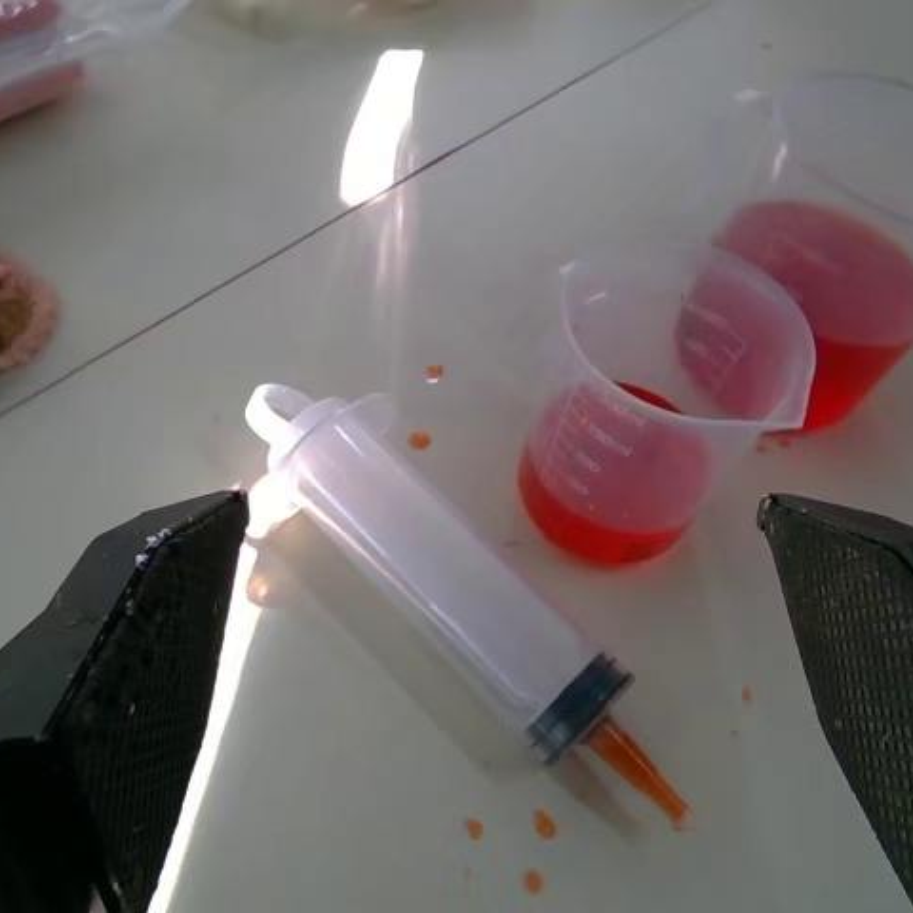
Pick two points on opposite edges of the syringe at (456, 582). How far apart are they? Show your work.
Actual span ≈ 18.1 cm
Endpoints: (283, 386), (639, 790)
Span in pixels = sqrt((639 - 283)^2 + (790 - 386)^2) = 538 px
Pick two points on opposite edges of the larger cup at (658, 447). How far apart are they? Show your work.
Actual span ≈ 10.9 cm
Endpoints: (635, 560), (702, 247)
Span in pixels = sqrt((702 - 635)^2 + (560 - 247)^2) = 320 px
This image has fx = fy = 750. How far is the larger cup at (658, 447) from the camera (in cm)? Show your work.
Distance from the camera = focal length * actual span / span in pixels = 750 * 10.9 / 320 = 25.5 cm
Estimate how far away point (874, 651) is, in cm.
7.7
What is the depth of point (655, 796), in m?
0.222
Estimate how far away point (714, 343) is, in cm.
25.3
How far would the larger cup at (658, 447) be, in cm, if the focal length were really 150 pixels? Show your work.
Distance from the camera = focal length * actual span / span in pixels = 150 * 10.9 / 320 = 5.1 cm
